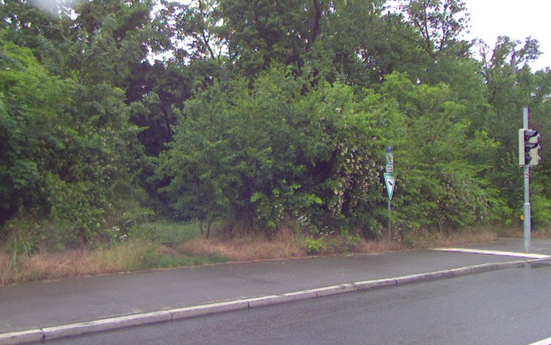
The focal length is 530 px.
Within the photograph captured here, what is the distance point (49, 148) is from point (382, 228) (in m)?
9.53

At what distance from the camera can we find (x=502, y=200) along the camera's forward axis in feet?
71.4

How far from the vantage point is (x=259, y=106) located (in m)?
14.4

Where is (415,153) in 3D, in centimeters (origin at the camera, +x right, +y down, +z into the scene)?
(473, -63, 1880)

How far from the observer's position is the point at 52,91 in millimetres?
10618

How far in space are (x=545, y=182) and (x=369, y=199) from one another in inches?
459

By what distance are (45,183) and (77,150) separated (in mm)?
1206

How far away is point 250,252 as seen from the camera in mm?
12649

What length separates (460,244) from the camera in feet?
52.4

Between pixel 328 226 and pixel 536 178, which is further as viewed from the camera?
pixel 536 178

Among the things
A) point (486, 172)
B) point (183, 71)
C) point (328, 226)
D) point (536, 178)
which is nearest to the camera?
point (328, 226)

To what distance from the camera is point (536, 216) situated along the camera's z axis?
2137 cm

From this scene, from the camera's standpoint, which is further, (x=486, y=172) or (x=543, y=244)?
(x=486, y=172)

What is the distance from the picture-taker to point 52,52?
12022mm

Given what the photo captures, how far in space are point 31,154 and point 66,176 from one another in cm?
120

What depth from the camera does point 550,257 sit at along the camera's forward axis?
1307cm

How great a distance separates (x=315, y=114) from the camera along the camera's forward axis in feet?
46.1

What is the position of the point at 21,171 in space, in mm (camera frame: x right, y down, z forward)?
(-5231, -20, 10351)

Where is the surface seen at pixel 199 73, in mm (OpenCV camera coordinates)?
(-3758, -4631, 25617)

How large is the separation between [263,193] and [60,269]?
6011 mm

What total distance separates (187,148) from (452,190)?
935 centimetres

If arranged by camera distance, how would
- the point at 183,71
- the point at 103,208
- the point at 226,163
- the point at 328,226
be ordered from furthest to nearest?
1. the point at 183,71
2. the point at 328,226
3. the point at 226,163
4. the point at 103,208
